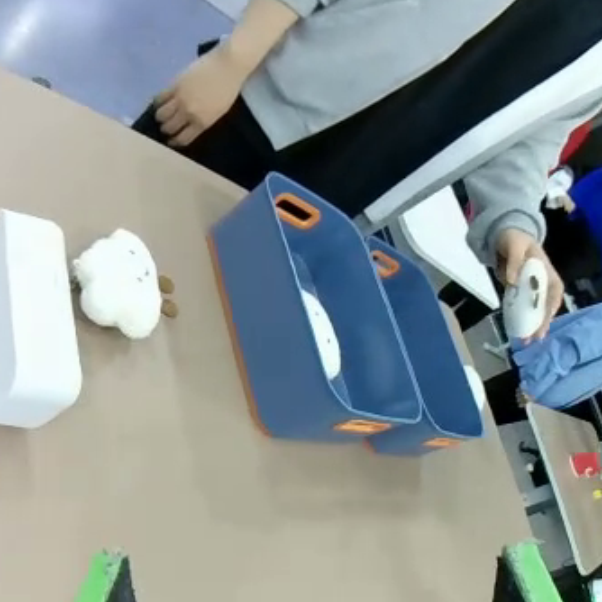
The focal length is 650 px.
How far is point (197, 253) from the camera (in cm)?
66.5
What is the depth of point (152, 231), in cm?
61.8
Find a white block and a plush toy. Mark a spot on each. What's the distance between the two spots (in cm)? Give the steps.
White block: at (20, 345), depth ≈ 35.2 cm
Plush toy: at (125, 294), depth ≈ 48.7 cm
Difference across the image ≈ 5.3 cm
Depth difference = 48.7 - 35.2 = 13.5 cm
Distance = √(difference across the image² + depth difference²) = √(5.3² + 13.5²) = 14.5 cm
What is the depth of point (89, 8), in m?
2.130
